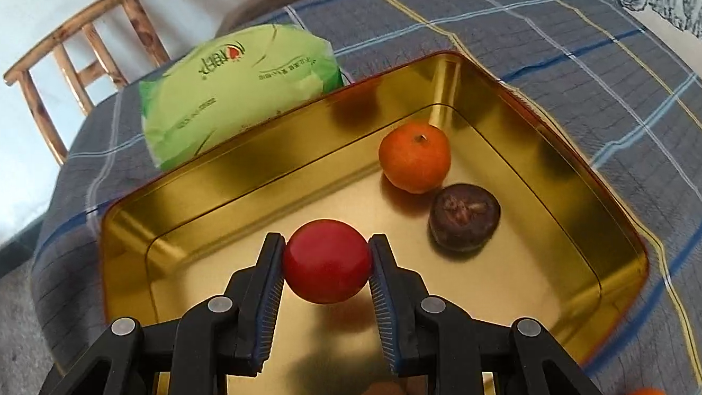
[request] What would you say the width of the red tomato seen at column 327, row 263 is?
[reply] roughly 2.9cm
